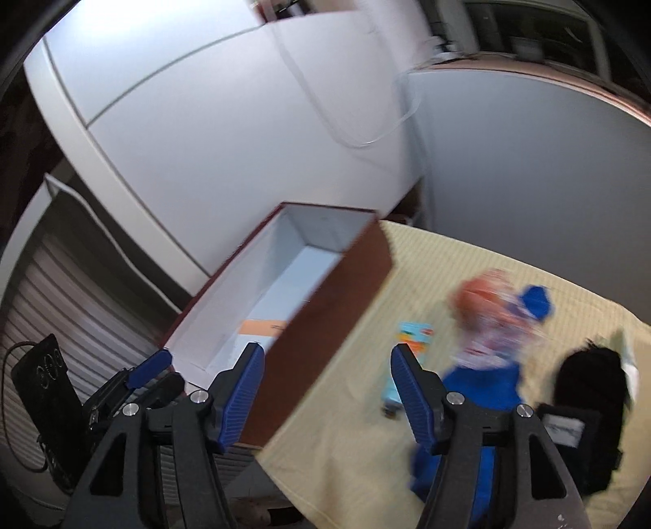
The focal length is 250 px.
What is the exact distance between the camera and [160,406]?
128mm

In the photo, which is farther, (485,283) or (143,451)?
(485,283)

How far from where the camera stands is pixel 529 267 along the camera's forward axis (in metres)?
0.25

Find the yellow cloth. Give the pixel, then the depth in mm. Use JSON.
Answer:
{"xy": [345, 427], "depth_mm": 234}

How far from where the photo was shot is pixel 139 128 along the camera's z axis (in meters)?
0.20

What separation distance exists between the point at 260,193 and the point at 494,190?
1.869 ft

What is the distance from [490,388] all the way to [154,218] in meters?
0.42

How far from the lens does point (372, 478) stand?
18.8cm

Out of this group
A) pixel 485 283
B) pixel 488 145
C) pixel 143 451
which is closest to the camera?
pixel 143 451

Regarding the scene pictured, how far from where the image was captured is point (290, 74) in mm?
297

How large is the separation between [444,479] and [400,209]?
0.77m

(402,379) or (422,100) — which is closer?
(402,379)

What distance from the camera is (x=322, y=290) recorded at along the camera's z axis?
23.6 centimetres

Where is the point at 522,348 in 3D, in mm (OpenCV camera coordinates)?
(169, 58, 163)

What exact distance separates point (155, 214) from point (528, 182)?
0.73 meters

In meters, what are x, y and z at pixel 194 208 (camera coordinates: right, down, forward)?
(-0.179, -0.099, 0.296)

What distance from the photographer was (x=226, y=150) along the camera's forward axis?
11.60 inches

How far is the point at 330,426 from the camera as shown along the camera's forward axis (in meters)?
0.24
